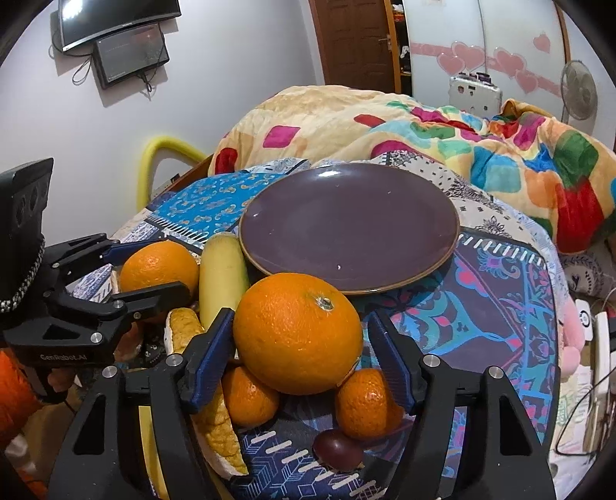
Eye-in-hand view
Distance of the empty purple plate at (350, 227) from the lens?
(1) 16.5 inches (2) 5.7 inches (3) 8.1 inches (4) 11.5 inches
(3)
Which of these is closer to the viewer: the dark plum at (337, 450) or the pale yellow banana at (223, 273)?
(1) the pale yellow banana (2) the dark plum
(2)
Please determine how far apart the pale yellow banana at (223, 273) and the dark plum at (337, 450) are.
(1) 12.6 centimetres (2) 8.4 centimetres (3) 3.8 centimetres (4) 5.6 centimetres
(1)
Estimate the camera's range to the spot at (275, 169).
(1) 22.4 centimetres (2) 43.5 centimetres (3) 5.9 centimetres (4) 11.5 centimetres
(2)
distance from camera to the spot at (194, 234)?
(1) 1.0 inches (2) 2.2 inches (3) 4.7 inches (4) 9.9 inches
(4)
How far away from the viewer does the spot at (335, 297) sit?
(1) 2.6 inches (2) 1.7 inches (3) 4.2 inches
(3)
